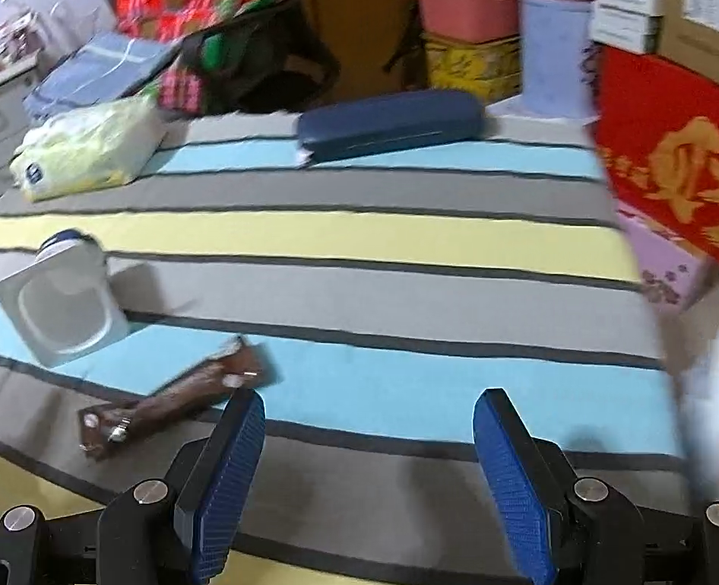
The camera sees the spot at pixel (292, 203) at a depth of thirty centimetres.
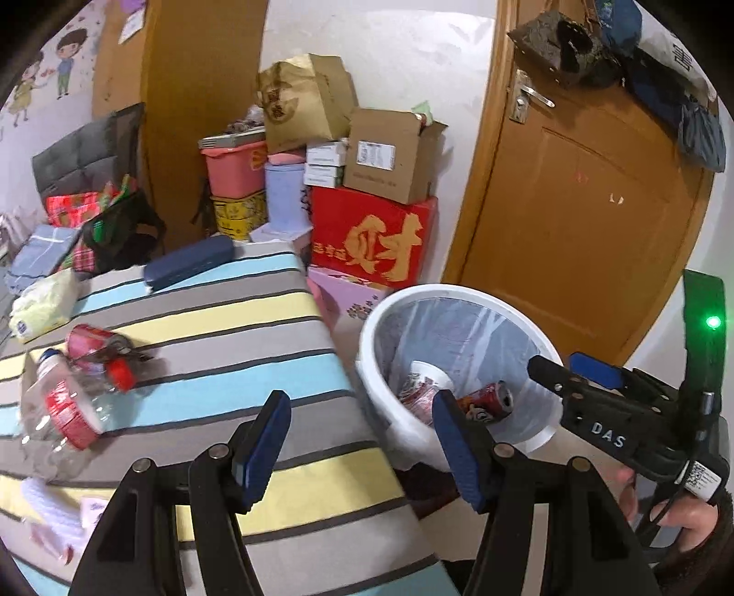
The camera sees the spot at pixel (498, 419) at a depth of thirty-two centimetres.
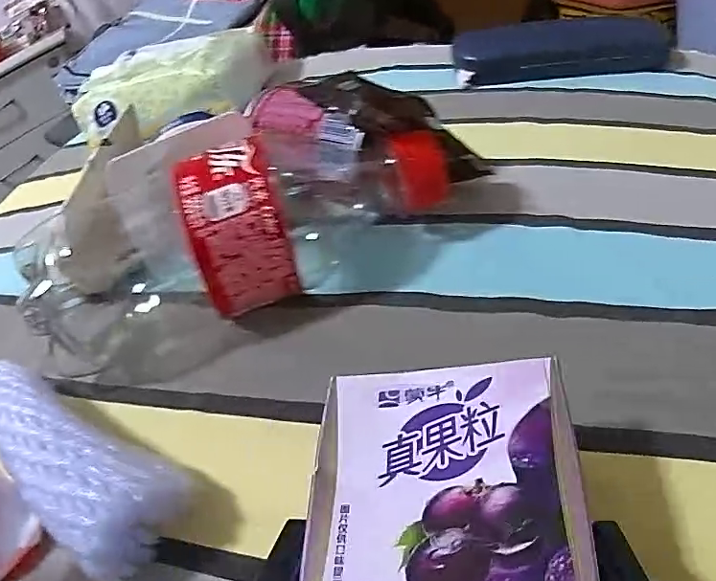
The camera sees the spot at pixel (647, 530) at a depth of eleven centimetres.
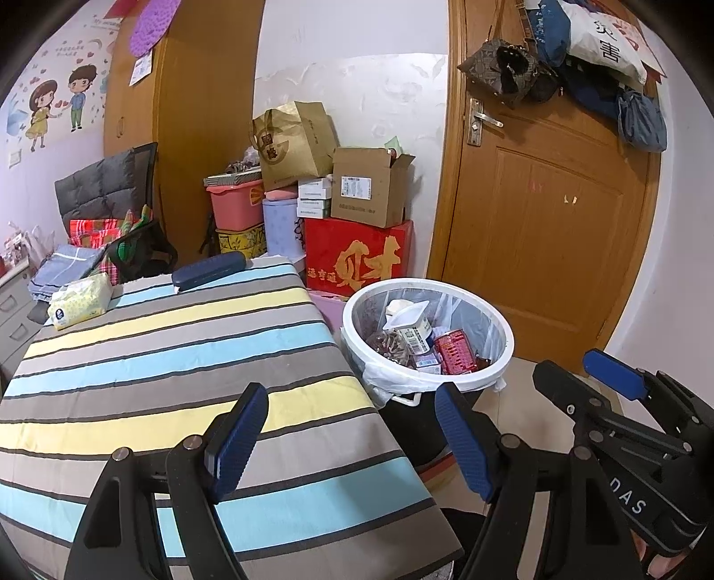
The camera sees the spot at pixel (174, 207) at a depth of eighty-six centimetres.
